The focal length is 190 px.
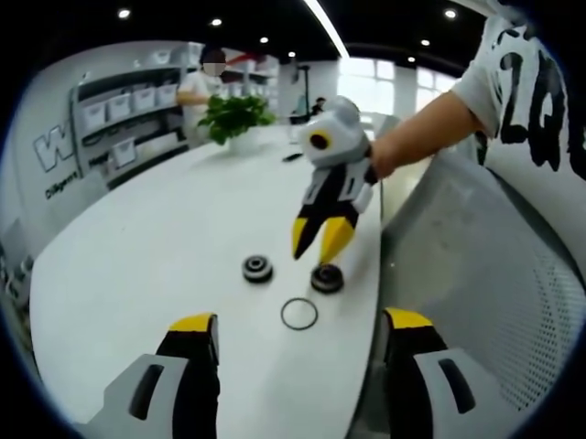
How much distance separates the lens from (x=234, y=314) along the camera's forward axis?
213mm

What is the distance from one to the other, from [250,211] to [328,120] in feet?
0.896

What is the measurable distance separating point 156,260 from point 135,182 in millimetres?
769

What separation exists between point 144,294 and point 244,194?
34.1cm

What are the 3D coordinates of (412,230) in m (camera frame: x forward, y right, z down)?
(0.278, 0.189, 0.010)

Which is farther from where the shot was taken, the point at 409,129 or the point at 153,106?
the point at 153,106

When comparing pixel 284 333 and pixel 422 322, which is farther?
pixel 284 333

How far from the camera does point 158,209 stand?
0.447 meters

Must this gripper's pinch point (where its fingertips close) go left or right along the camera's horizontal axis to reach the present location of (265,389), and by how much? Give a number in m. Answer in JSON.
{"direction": "left", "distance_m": 0.034}

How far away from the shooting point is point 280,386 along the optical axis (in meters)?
0.141

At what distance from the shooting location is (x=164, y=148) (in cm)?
196.0

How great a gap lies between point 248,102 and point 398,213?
2.524ft

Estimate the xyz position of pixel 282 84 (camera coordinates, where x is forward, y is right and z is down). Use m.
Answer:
(3.967, -0.367, -3.537)

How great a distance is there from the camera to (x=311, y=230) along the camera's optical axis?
228mm

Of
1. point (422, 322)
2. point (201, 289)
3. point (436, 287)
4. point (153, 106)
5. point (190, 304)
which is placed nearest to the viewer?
point (422, 322)

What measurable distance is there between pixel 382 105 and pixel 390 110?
22.0cm

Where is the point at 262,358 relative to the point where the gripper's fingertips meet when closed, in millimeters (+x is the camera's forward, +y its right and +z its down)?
(52, -40, 82)

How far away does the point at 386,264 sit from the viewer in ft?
1.011

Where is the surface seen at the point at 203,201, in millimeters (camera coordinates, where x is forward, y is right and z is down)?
(468, -245, -61)

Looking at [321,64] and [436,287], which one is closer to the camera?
[436,287]

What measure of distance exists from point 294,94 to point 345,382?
5150 mm

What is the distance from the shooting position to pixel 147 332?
0.171 meters

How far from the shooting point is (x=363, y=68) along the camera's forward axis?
10.733 ft

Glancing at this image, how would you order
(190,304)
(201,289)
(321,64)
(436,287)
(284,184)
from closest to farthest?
(436,287)
(190,304)
(201,289)
(284,184)
(321,64)

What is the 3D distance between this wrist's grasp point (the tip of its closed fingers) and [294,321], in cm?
10.6

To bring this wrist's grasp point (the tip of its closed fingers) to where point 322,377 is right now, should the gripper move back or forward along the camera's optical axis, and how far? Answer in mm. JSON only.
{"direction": "forward", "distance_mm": 33}

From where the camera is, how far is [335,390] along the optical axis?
0.135 meters
